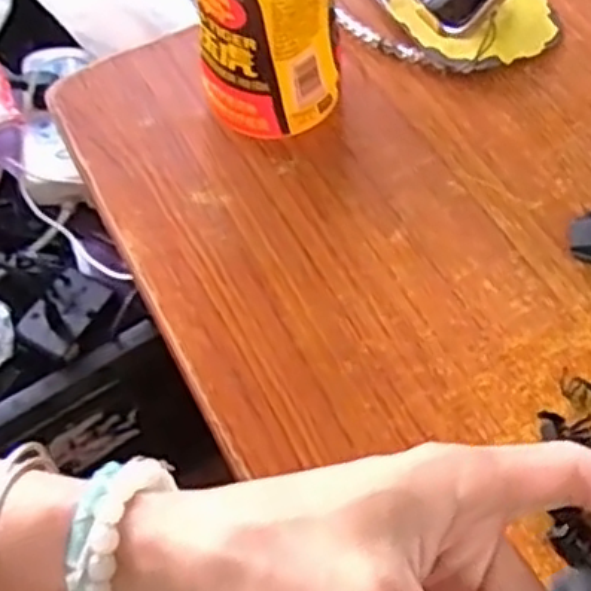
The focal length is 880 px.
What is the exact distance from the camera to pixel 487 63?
45.5 cm

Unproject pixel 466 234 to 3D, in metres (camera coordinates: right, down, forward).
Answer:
(0.081, -0.029, 0.412)

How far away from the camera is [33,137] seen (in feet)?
2.683

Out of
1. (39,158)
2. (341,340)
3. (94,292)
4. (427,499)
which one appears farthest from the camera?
(39,158)

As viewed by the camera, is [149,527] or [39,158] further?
[39,158]

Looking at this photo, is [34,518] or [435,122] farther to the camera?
[435,122]

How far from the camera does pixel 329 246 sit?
41.4cm

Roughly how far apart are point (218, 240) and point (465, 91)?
0.507 feet

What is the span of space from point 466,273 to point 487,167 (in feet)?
0.200

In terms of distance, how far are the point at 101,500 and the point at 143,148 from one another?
221mm

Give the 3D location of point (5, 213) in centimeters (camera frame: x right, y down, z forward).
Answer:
(-27.4, -8.1, 86.3)

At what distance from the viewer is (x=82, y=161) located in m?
0.449

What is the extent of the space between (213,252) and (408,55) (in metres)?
0.157

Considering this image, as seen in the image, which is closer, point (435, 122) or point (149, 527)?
point (149, 527)

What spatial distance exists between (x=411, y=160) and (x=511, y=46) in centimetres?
9.5

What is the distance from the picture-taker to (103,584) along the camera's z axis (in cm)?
26.6

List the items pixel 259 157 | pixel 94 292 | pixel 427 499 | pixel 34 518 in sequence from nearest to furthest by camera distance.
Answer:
1. pixel 427 499
2. pixel 34 518
3. pixel 259 157
4. pixel 94 292

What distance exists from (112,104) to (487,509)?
0.301m

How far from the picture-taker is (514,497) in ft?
0.829

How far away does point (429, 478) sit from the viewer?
24.8 cm

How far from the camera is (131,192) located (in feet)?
1.426

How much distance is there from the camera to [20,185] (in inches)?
32.09

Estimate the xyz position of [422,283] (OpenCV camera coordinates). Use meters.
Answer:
(0.058, -0.006, 0.400)
